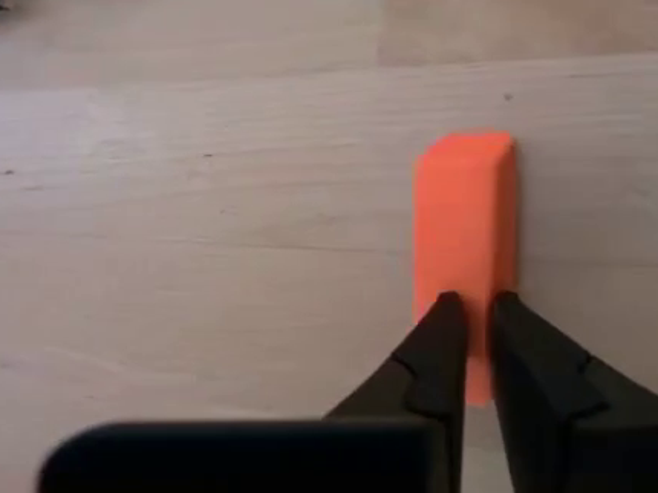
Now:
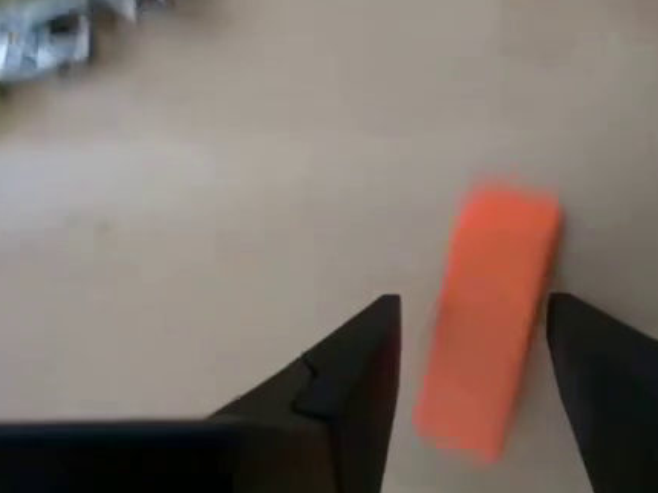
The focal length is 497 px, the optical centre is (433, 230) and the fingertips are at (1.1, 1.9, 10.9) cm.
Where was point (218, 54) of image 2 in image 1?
[126, 8]
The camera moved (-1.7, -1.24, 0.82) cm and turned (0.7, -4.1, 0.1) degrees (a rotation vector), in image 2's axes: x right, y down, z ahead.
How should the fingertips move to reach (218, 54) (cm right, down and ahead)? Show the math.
Match in image 1: (126, 8)
Lens distortion: small
With the camera's turn undone = (126, 8) rotated by (-0.7, 4.1, -0.1) degrees = (174, 24)
Disparity in x = 174 − 218 = -44 px
Pixels from centre = 174 − 433 = -259 px
Depth = (focal length × move right − pixels from centre × move ahead) ÷ disparity = (497 × (-1.7) − (-259) × 0.82) ÷ (-44) = (-844.9 − (-212.38)) ÷ (-44) = -632.52 ÷ (-44) = 14.4 cm
Right of the camera = (x − centre x) × depth ÷ focal length = (218 − 433) × 14.4 ÷ 497 = -6.2 cm
Down from the camera = (y − centre y) × depth ÷ focal length = (54 − 230) × 14.4 ÷ 497 = -5.1 cm
Offset = (right, down, depth) − fingertips = (-6.2, -5.1, 14.4) − (1.1, 1.9, 10.9) = (-7.3, -7.0, 3.5) cm
Would closing now pinch that exact spot? no
